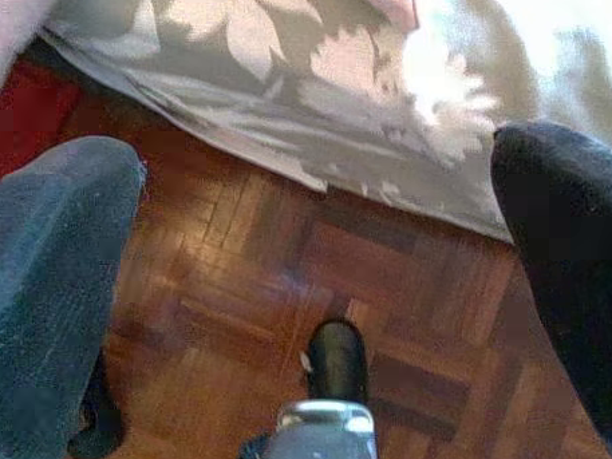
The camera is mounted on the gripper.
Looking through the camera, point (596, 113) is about 27 cm away.
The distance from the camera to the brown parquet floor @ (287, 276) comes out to 71 cm.
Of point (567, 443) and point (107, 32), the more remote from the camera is point (567, 443).
